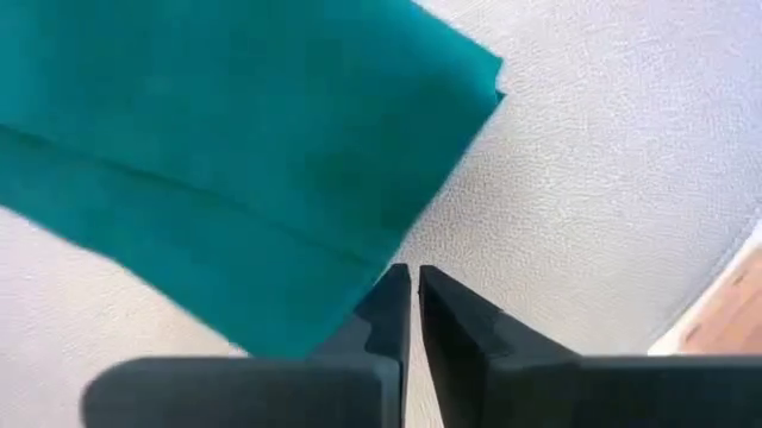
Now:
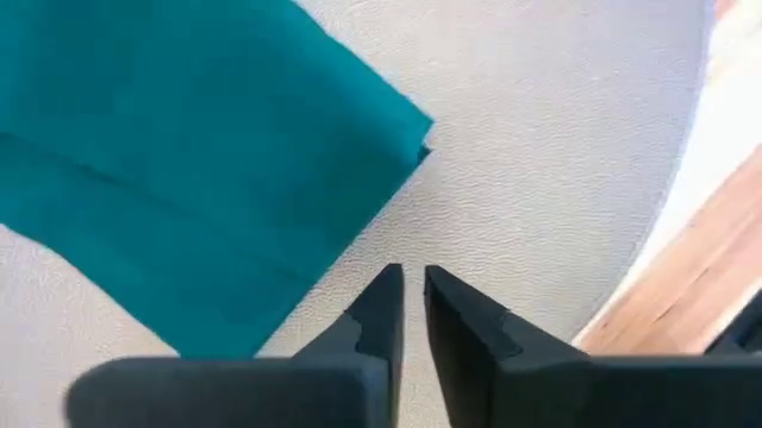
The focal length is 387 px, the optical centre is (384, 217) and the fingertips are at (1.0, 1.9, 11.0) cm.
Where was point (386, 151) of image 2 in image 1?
[453, 103]
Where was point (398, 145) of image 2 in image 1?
[467, 93]
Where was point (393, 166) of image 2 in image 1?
[462, 120]
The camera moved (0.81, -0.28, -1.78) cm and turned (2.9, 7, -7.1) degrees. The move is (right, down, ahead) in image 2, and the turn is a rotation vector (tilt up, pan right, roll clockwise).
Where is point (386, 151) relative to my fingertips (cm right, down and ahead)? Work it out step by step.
Match in image 1: (453, 103)
Lens distortion: small
Without the rotation = (453, 103) rotated by (-2.9, -7, 7.1) degrees = (416, 132)
Shift in x = 416 − 386 = 30 px
Pixels from centre = 416 − 384 = 32 px
Depth = (focal length × move right − pixels from centre × move ahead) / shift = (387 × 0.81 − 32 × (-1.78)) / 30 = (313.47 − (-56.96)) / 30 = 370.43 / 30 = 12.3 cm
Right of the camera = (x − centre x) × depth / focal length = (386 − 384) × 12.3 / 387 = 0.1 cm
Down from the camera = (y − centre y) × depth / focal length = (151 − 217) × 12.3 / 387 = -2.1 cm
Offset = (right, down, depth) − fingertips = (0.1, -2.1, 12.3) − (1.0, 1.9, 11.0) = (-0.9, -4.0, 1.3) cm
Would the fingertips close on that exact spot? no
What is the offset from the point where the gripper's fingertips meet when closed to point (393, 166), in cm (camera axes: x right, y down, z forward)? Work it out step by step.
Match in image 1: (462, 120)
Lens distortion: small
Without the rotation = (462, 120) rotated by (-2.9, -7, 7.1) degrees = (423, 149)
Shift in x = 423 − 393 = 30 px
Pixels from centre = 423 − 384 = 39 px
Depth = (focal length × move right − pixels from centre × move ahead) / shift = (387 × 0.81 − 39 × (-1.78)) / 30 = (313.47 − (-69.42)) / 30 = 382.89 / 30 = 12.8 cm
Right of the camera = (x − centre x) × depth / focal length = (393 − 384) × 12.8 / 387 = 0.3 cm
Down from the camera = (y − centre y) × depth / focal length = (166 − 217) × 12.8 / 387 = -1.7 cm
Offset = (right, down, depth) − fingertips = (0.3, -1.7, 12.8) − (1.0, 1.9, 11.0) = (-0.7, -3.6, 1.8) cm
Would the fingertips close on that exact spot? no
